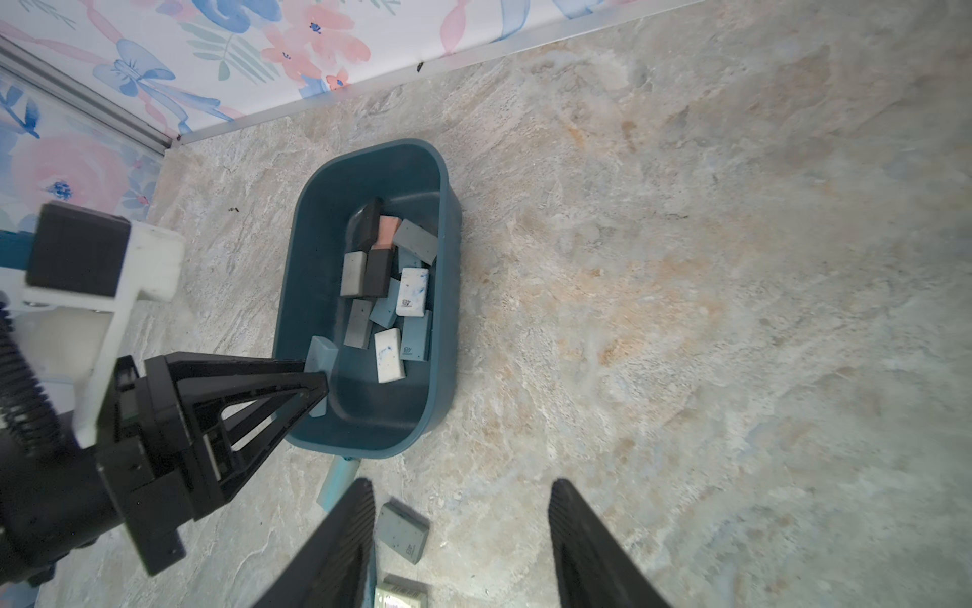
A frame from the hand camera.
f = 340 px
1. How far past the fingertips, in the pointing direction, is the black eraser at column 379, row 256?
Roughly 0.256m.
2. how far r the fingers from the light blue eraser at column 382, row 313
Roughly 0.251m.
3. The pink eraser at column 390, row 222: nearer than 0.2m to the end effector's fingertips?
No.
4. Which way is the grey-blue eraser at column 416, row 328, left or right of the gripper jaws?
Left.
5. From the hand camera, give the grey eraser at column 400, row 530's vertical offset from the gripper centerline.
0.194m down.
6. Estimate the distance between the camera and the grey-blue eraser at column 416, row 328.
Roughly 0.313m.
